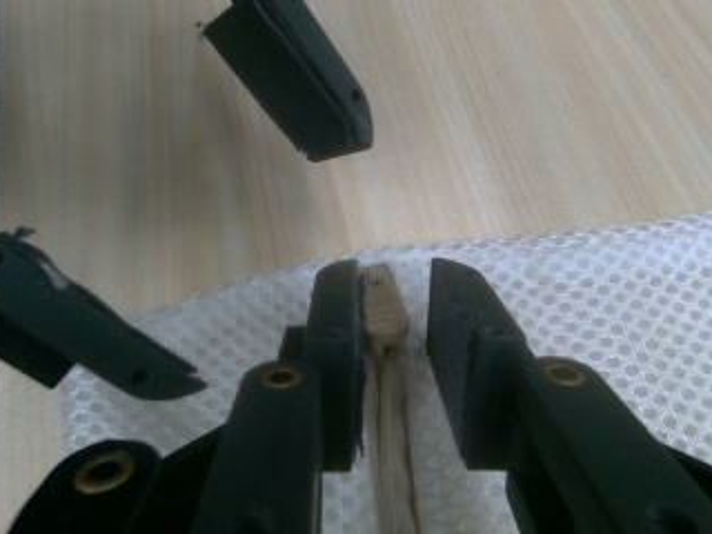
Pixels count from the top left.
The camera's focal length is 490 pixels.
Prompt: The spot at pixel (590, 345) or the spot at pixel (704, 74), which one's closer?
Response: That's the spot at pixel (590, 345).

Prompt: Now find how far the spot at pixel (670, 248) is from the spot at pixel (590, 345).
Response: approx 3.6 cm

Prompt: camera to the spot at pixel (76, 434) distance pls
Response: Its depth is about 11.7 cm.

Prompt: The spot at pixel (515, 232) — depth?
Response: It's 13.6 cm away.

Prompt: How far is the spot at pixel (704, 74) away from the spot at pixel (515, 232)?
Response: Approximately 8.0 cm.

Prompt: I want to know how far the spot at pixel (450, 397) is from the spot at pixel (76, 434).
Response: It's about 9.3 cm.

Prompt: Am I right that the spot at pixel (50, 141) is closer to the camera than the spot at pixel (670, 248), or not? True or false?
Response: False.

